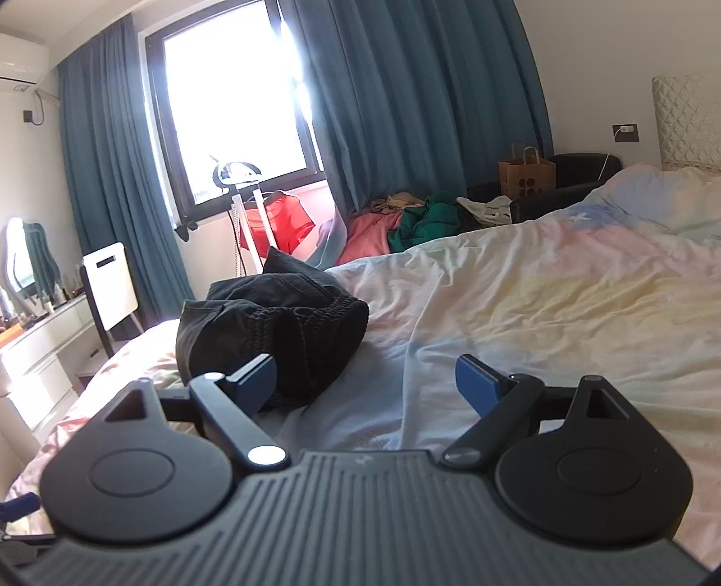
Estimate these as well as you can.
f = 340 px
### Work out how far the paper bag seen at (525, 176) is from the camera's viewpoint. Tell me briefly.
About 5.1 ft from the camera.

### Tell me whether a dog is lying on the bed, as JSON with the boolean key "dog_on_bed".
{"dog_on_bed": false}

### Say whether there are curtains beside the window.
Yes, there are.

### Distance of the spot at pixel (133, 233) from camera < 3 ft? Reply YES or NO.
NO

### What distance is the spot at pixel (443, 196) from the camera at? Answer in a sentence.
I'd say 4.8 ft.

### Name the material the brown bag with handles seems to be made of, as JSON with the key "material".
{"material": "paper"}

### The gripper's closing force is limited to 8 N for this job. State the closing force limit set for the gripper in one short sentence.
The gripper's closing force is limited to 8 N.

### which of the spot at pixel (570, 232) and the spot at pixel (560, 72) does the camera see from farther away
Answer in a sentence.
The spot at pixel (560, 72) is more distant.

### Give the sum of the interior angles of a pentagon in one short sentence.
The interior angles of a pentagon add up to 540 degrees.

